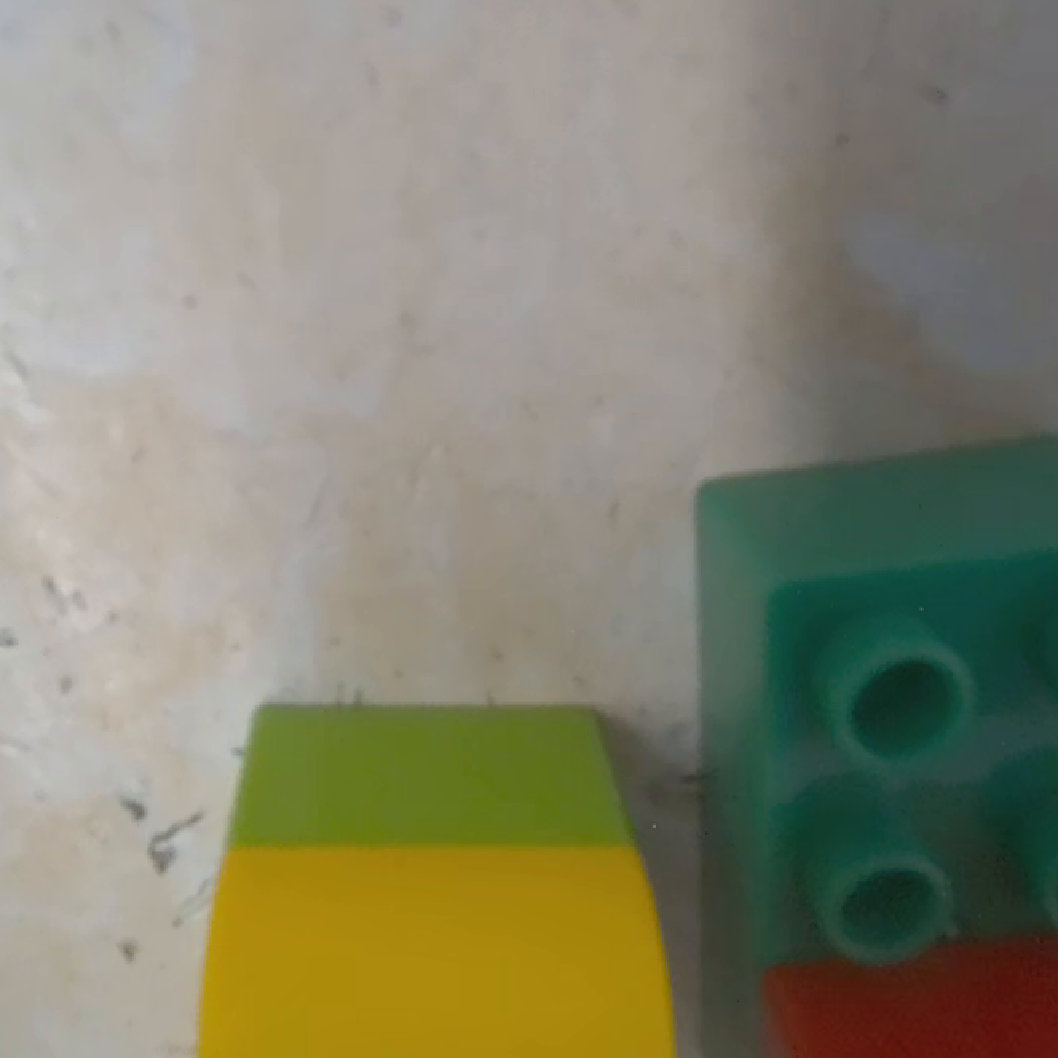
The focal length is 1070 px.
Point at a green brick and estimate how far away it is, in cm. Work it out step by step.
Pixel: (356, 777)
Edges: (243, 775), (611, 775)
Span in the image = 611 - 243 = 368 px
Actual span ≈ 2.9 cm
Depth = focal length · actual span / span in the image = 1070 · 2.9 / 368 = 8.4 cm
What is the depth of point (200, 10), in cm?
6.8
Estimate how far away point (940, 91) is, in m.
0.070
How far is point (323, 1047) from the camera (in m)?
0.071
